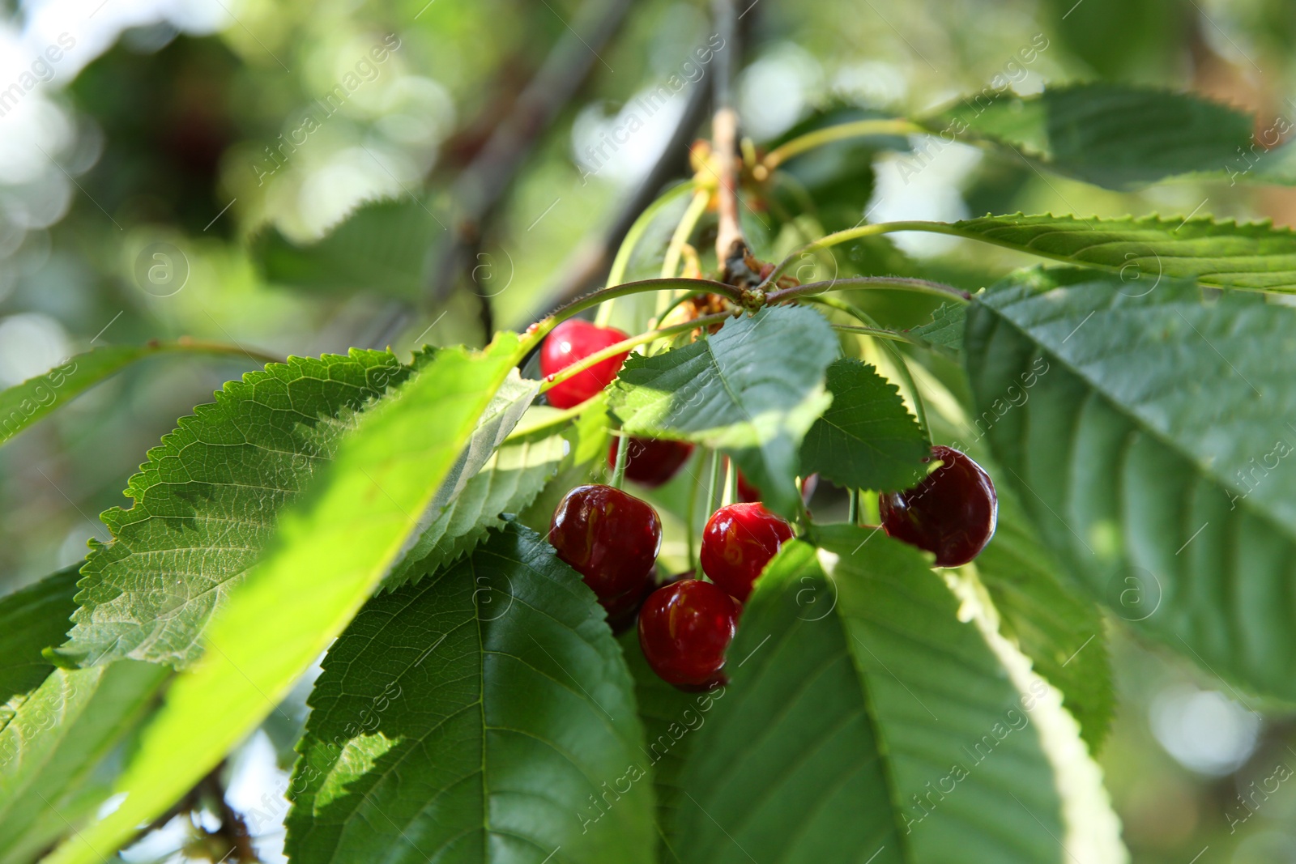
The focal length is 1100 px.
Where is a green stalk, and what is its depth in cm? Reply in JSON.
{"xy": [628, 346], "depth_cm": 20.4}
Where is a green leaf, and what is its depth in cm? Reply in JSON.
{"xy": [215, 505], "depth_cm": 18.9}
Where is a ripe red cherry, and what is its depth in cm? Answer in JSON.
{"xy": [945, 509], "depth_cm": 19.5}
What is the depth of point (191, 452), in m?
0.191
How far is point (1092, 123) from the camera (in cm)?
29.0
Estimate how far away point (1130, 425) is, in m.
0.162
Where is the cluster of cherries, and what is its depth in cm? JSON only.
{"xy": [727, 534], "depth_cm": 19.6}
